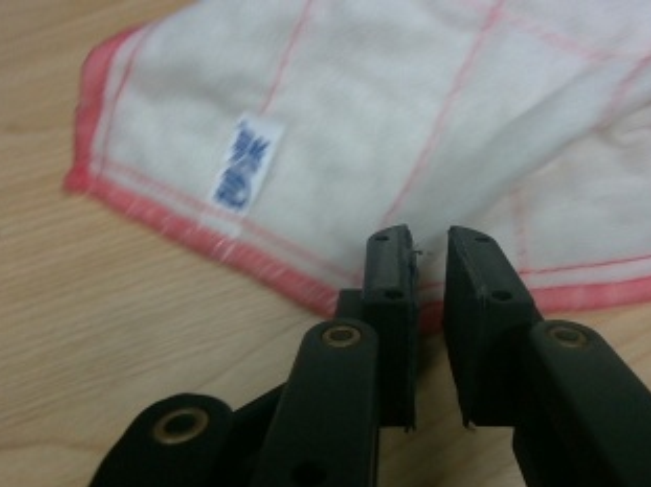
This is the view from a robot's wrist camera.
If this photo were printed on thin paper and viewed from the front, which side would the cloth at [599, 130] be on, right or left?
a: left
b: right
b
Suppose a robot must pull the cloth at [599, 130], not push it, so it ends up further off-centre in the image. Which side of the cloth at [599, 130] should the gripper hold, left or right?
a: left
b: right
b
